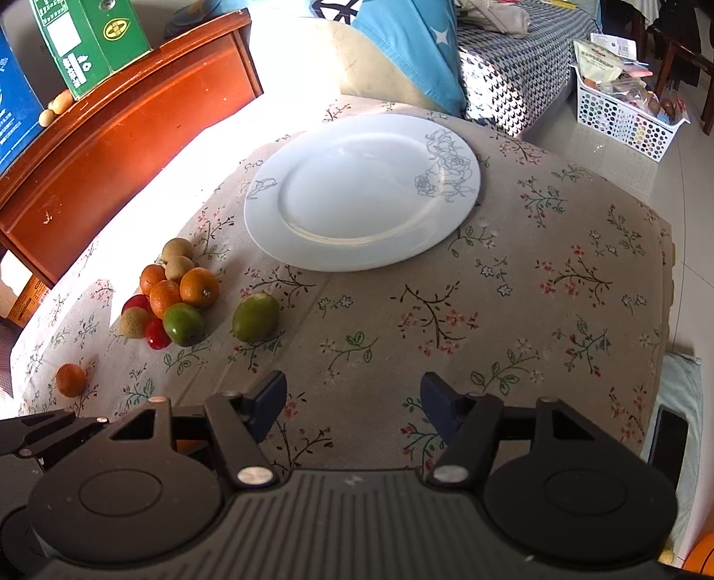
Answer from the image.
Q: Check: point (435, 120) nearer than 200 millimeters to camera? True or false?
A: false
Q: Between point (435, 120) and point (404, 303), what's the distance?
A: around 21.8 centimeters
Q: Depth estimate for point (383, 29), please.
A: around 26.2 centimeters
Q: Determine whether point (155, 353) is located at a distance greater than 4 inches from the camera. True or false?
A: true
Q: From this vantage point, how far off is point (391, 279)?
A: around 22.3 centimeters
